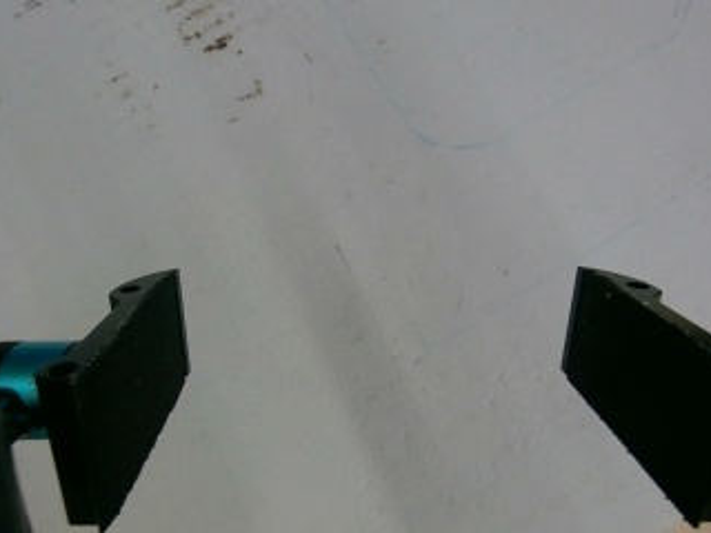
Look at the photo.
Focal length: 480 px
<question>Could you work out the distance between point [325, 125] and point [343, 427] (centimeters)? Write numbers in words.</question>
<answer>fifteen centimetres</answer>
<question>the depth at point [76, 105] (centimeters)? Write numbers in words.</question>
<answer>twenty-four centimetres</answer>
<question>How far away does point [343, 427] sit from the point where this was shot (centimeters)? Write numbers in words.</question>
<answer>twenty-two centimetres</answer>
